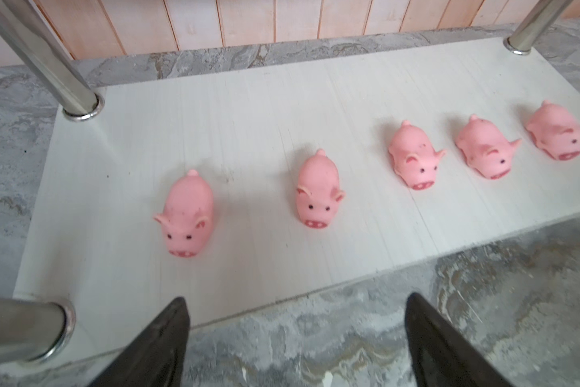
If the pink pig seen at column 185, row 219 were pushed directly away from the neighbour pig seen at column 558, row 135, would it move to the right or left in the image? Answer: Left
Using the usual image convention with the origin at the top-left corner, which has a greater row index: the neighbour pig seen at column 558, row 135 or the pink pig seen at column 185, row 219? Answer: The pink pig
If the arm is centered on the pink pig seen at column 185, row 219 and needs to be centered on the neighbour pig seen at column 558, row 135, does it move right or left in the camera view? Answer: Right
